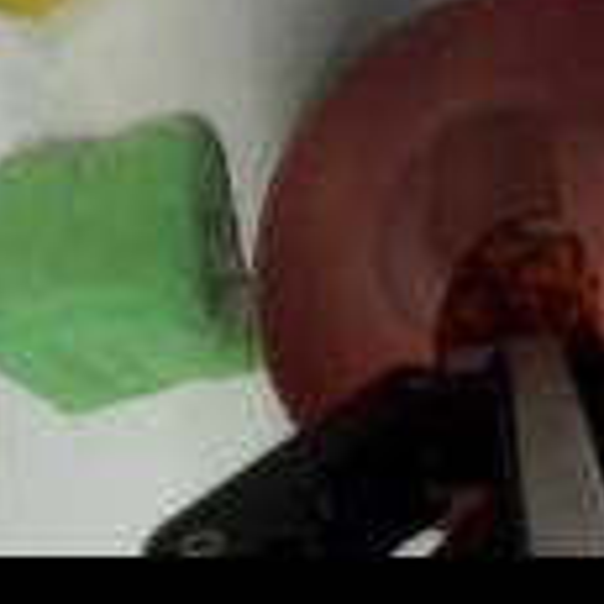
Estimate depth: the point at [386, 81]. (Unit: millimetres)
175 millimetres
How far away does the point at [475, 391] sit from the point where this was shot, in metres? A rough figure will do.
0.11 metres
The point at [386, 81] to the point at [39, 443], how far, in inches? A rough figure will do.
8 inches
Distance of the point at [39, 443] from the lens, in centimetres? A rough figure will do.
28 centimetres
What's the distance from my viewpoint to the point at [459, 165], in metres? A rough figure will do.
0.22 metres
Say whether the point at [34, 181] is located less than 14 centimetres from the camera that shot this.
no
